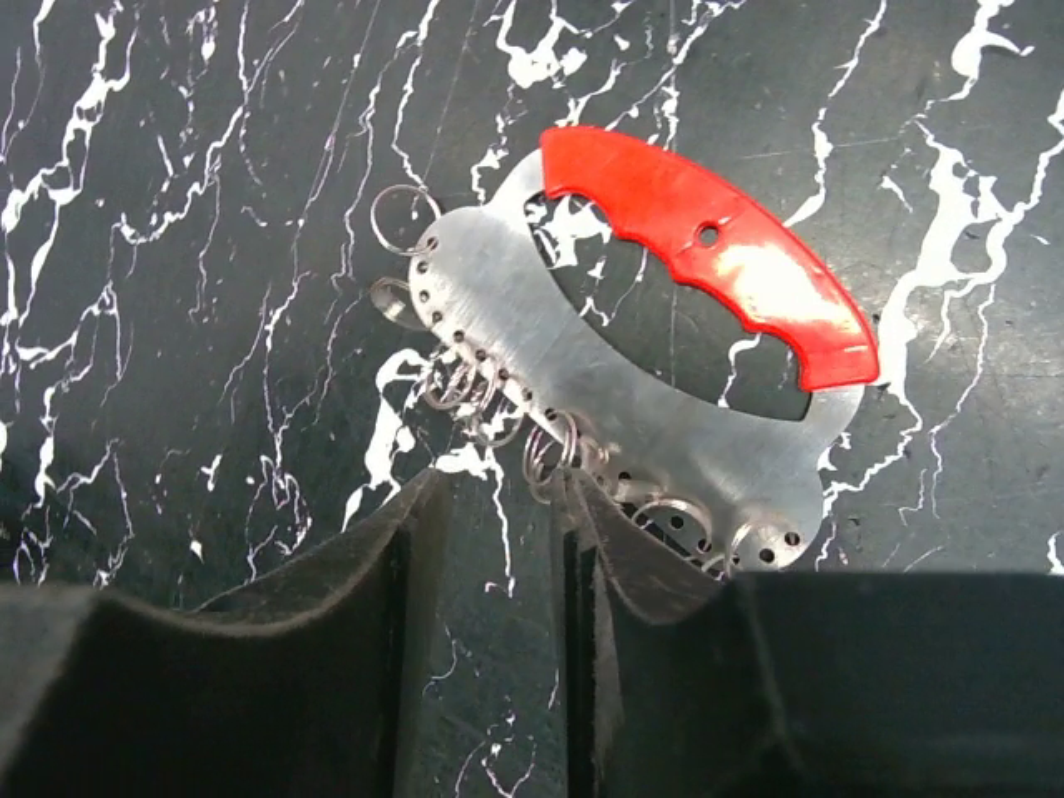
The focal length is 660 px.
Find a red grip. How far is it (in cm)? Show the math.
Location: (659, 198)
Edges: (558, 128), (878, 369)
Apparent size = sqrt((878 - 558)^2 + (369 - 128)^2) = 401 px
Real size ≈ 11.4 cm
Depth = focal length * real size / apparent size = 660 * 11.4 / 401 = 18.8 cm
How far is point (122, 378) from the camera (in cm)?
27.6
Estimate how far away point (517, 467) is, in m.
0.213
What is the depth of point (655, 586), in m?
0.078
